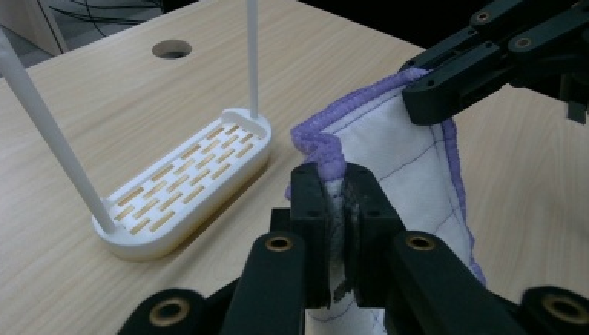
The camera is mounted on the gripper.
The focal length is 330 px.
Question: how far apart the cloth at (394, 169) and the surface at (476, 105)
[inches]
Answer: That's roughly 12.8 inches.

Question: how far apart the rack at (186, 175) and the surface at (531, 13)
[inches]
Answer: That's roughly 9.8 inches.

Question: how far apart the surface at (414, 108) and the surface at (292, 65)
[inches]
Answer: That's roughly 12.2 inches.

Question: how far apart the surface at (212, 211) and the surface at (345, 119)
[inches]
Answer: That's roughly 6.7 inches.

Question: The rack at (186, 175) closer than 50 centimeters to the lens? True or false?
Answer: true

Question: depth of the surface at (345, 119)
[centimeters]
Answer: Looks like 12.7 centimeters.

